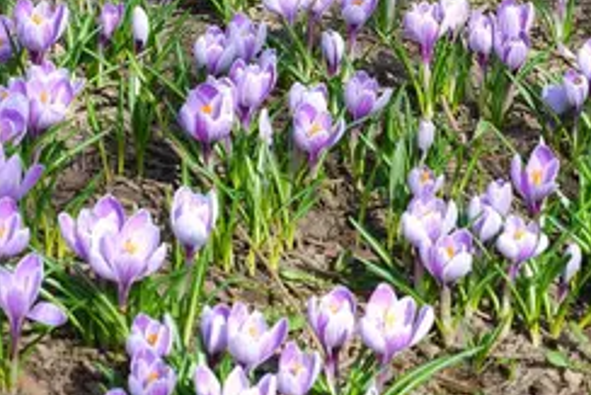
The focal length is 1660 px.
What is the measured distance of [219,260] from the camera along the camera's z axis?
2885 millimetres

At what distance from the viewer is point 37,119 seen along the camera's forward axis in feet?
9.41

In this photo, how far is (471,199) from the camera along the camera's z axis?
2.97 meters

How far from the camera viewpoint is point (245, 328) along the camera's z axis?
2.42 meters

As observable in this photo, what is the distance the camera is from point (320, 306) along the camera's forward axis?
248cm

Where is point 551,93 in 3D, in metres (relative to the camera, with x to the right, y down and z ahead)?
(0.49, -0.20, 3.18)

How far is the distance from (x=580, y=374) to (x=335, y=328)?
51cm

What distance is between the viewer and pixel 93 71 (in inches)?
131

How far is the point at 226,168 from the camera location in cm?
306

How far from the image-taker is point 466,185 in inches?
123

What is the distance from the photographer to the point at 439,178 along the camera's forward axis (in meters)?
2.83

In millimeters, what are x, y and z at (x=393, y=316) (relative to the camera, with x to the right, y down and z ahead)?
(147, 178, 2501)

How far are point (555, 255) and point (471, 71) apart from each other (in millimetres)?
738

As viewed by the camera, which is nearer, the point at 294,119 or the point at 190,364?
the point at 190,364

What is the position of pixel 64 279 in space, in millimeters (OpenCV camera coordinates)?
(-375, 133, 2723)

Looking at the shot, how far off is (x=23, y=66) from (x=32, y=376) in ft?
2.53

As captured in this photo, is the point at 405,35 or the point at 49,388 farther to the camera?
the point at 405,35

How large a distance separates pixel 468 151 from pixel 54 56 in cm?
83

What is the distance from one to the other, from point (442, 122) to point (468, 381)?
707 mm

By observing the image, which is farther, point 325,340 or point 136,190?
point 136,190

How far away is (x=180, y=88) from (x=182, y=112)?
0.27m
